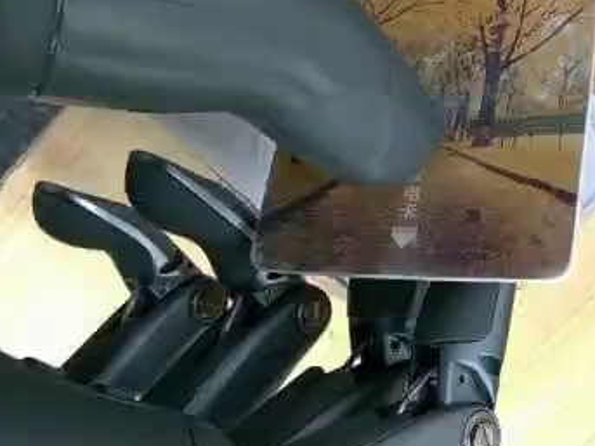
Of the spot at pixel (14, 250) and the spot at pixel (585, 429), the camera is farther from the spot at pixel (585, 429).
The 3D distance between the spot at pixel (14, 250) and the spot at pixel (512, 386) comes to 6.3 inches.
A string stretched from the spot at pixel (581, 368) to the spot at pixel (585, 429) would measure 1.1 inches.
